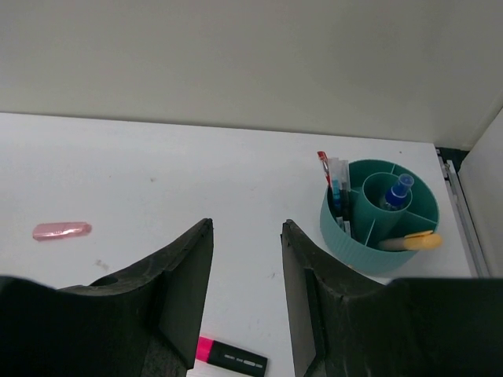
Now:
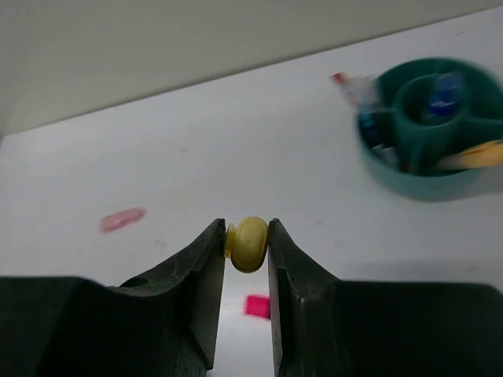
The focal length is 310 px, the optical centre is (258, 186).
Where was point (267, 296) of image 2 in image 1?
[210, 338]
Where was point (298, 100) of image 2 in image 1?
[271, 165]
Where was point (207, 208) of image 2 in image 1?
[164, 240]
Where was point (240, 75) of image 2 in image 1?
[223, 129]
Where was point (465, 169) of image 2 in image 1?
[404, 250]
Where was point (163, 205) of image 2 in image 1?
[115, 226]
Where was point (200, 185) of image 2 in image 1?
[161, 216]
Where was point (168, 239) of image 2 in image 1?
[112, 262]
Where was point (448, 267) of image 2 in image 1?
hidden
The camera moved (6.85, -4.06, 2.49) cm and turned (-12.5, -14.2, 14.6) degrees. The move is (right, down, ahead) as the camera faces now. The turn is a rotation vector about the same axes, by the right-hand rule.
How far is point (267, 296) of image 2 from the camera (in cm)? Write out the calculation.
Same point in image 1: (210, 338)
Lens distortion: small
Corrected for the turn = (210, 338) rotated by (12.5, 14.2, -14.6) degrees = (316, 259)
Shift in x = 316 - 267 = 49 px
Pixels from centre = 316 - 258 = 58 px
Depth = (focal length × move right - pixels from centre × move ahead) / shift = (310 × 6.85 - 58 × 2.49) / 49 = (2123.5 - 144.42) / 49 = 1979.08 / 49 = 40.4 cm
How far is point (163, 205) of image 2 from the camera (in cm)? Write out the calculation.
Same point in image 1: (115, 226)
Lens distortion: small
Corrected for the turn = (115, 226) rotated by (12.5, 14.2, -14.6) degrees = (206, 181)
Shift in x = 206 - 163 = 43 px
Pixels from centre = 206 - 258 = -52 px
Depth = (focal length × move right - pixels from centre × move ahead) / shift = (310 × 6.85 - (-52) × 2.49) / 43 = (2123.5 - (-129.48)) / 43 = 2252.98 / 43 = 52.4 cm
